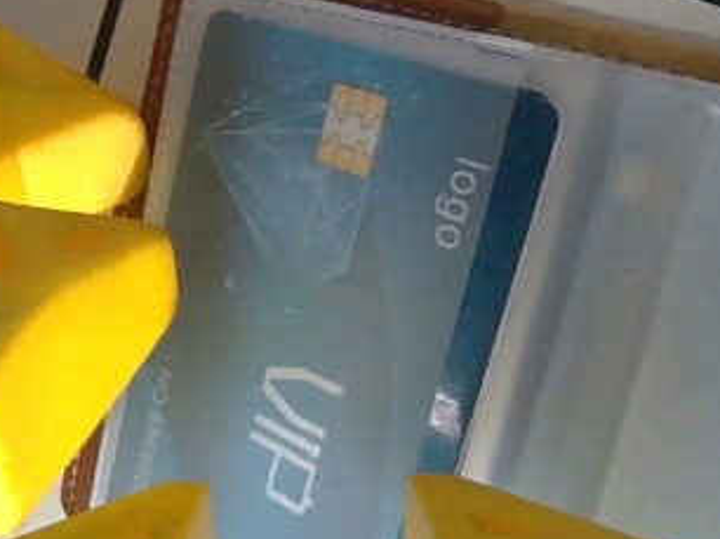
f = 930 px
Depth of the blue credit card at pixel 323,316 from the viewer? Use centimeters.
12.7 cm or so.
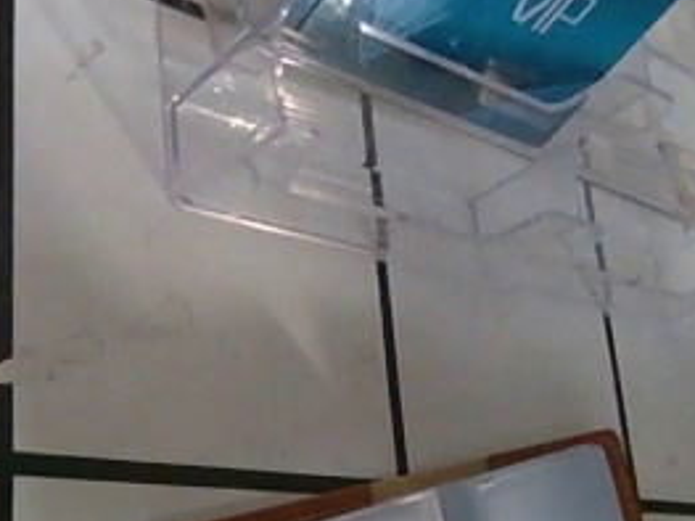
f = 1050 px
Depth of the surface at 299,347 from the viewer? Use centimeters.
21.9 cm or so.
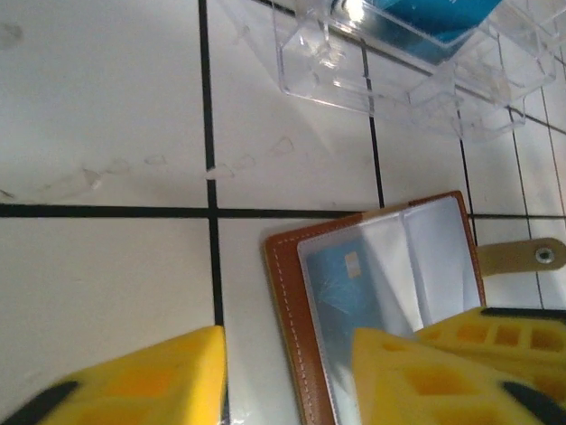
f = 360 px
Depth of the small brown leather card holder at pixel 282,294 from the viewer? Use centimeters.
14.4 cm or so.
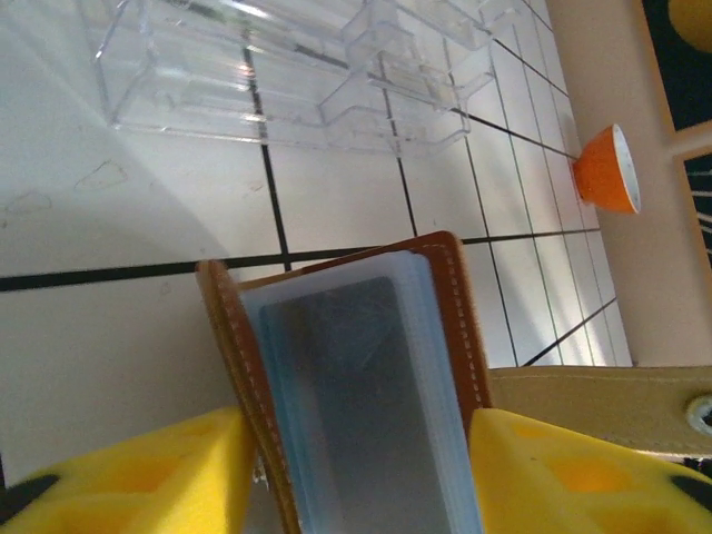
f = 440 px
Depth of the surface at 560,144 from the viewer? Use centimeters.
54.3 cm or so.
